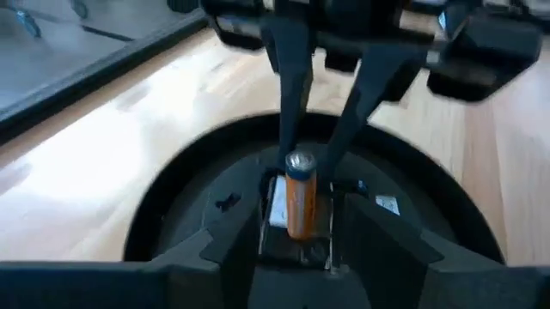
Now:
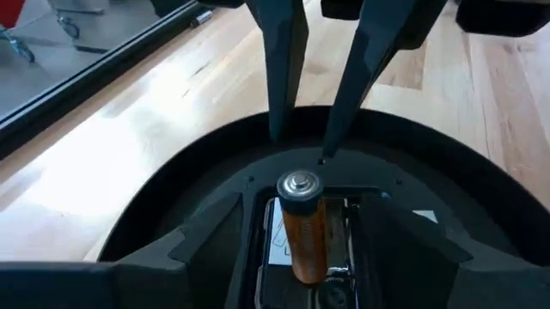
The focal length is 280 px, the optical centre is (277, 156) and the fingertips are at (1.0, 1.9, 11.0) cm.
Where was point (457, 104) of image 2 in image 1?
[434, 123]
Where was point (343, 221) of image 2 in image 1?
[328, 200]
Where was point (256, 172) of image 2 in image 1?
[263, 156]
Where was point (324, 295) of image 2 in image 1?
[308, 249]
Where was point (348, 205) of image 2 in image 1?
[333, 189]
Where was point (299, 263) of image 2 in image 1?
[292, 220]
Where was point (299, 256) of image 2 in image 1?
[293, 213]
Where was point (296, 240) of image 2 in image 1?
[293, 200]
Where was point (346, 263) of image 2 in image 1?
[327, 229]
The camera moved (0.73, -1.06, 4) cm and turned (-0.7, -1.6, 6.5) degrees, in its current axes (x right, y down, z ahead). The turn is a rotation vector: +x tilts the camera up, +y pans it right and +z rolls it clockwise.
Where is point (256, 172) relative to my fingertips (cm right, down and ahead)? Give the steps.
Match in image 1: (263, 156)
Lens distortion: small
Without the rotation = (263, 156) rotated by (0.7, 1.6, -6.5) degrees = (271, 154)
Disparity in y = 154 - 172 = -18 px
Pixels from centre = 154 - 156 = -2 px
Depth = (focal length * move down - pixels from centre * move ahead) / disparity = (280 * (-1.06) - (-2) * 4) / (-18) = (-296.8 - (-8)) / (-18) = -288.8 / (-18) = 16.0 cm
Right of the camera = (x - centre x) * depth / focal length = (256 - 277) * 16.0 / 280 = -1.2 cm
Down from the camera = (y - centre y) * depth / focal length = (172 - 156) * 16.0 / 280 = 0.9 cm
Offset = (right, down, depth) - fingertips = (-1.2, 0.9, 16.0) - (1.0, 1.9, 11.0) = (-2.2, -1.0, 5.0) cm
If I closed now, would that point be between the fingertips? no
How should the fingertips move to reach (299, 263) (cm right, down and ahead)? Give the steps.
Match in image 1: (292, 220)
Lens distortion: small
Without the rotation = (292, 220) rotated by (0.7, 1.6, -6.5) degrees = (307, 214)
Disparity in y = 214 - 263 = -49 px
Pixels from centre = 214 - 156 = 58 px
Depth = (focal length * move down - pixels from centre * move ahead) / disparity = (280 * (-1.06) - 58 * 4) / (-49) = (-296.8 - 232) / (-49) = -528.8 / (-49) = 10.8 cm
Right of the camera = (x - centre x) * depth / focal length = (299 - 277) * 10.8 / 280 = 0.8 cm
Down from the camera = (y - centre y) * depth / focal length = (263 - 156) * 10.8 / 280 = 4.1 cm
Offset = (right, down, depth) - fingertips = (0.8, 4.1, 10.8) - (1.0, 1.9, 11.0) = (-0.2, 2.2, -0.2) cm
If I closed now, would that point be between the fingertips? no
